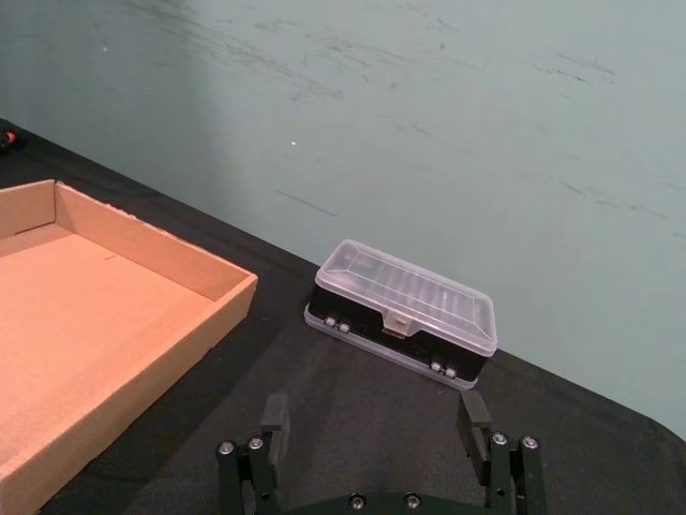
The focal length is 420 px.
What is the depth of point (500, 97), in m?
0.575
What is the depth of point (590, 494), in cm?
29.8
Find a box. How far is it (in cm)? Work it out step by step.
Location: (375, 300)
Opposite edges: (317, 276), (494, 351)
Apparent span = √((494 − 317)² + (351 − 276)²) = 192 px
Physical span ≈ 15.0 cm
Depth = focal length × physical span ÷ apparent span = 420 × 15.0 ÷ 192 = 32.8 cm
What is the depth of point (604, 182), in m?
0.569
